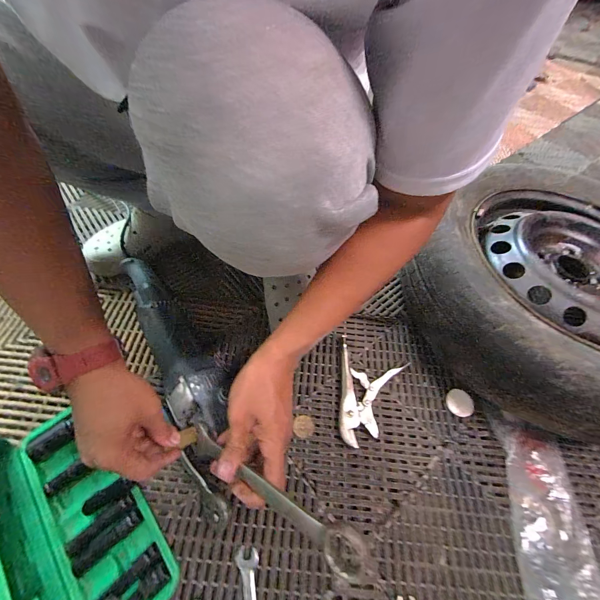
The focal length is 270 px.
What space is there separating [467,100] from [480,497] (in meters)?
0.512

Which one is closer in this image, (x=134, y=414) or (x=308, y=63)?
(x=308, y=63)

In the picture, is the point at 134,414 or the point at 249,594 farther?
the point at 249,594

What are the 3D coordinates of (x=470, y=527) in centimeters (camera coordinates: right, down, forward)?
(24.3, 32.5, 39.1)

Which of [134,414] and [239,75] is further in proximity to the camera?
[134,414]

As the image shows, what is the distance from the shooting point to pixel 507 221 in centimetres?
51.7

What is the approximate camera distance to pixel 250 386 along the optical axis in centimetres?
29.7

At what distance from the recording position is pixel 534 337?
14.00 inches

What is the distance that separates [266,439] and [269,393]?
45 millimetres

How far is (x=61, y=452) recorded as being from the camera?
395 mm

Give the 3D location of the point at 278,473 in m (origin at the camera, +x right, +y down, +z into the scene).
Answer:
(-0.021, 0.173, 0.273)

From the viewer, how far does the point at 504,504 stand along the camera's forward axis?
0.402 m

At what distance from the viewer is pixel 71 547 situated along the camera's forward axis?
0.336 metres

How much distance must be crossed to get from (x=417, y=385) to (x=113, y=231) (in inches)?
26.33

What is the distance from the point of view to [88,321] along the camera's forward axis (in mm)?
281

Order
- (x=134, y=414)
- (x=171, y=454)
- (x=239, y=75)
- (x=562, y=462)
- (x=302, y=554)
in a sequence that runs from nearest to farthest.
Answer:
(x=239, y=75) < (x=134, y=414) < (x=171, y=454) < (x=302, y=554) < (x=562, y=462)

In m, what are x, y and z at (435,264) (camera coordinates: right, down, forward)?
(0.220, -0.057, 0.443)

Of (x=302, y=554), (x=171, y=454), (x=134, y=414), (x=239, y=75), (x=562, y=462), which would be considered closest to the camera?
(x=239, y=75)

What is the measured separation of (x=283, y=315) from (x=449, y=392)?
1.089 feet

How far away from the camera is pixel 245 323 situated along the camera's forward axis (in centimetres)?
54.6

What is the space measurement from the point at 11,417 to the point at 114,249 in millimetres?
326

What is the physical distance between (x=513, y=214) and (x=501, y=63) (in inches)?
20.42

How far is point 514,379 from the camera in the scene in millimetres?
384
